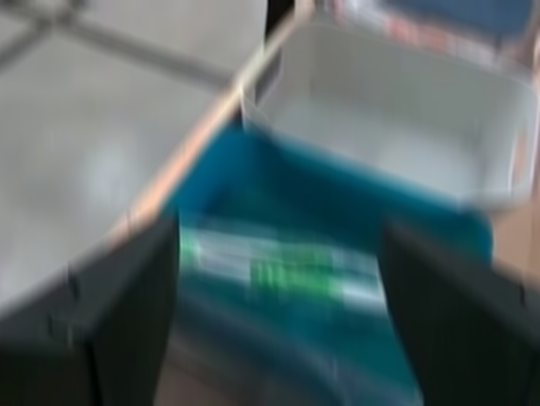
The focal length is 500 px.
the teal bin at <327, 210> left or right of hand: right
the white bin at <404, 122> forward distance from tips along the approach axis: 33 cm
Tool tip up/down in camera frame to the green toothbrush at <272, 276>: down
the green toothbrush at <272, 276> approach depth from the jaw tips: 15 cm
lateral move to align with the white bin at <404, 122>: right 14 cm
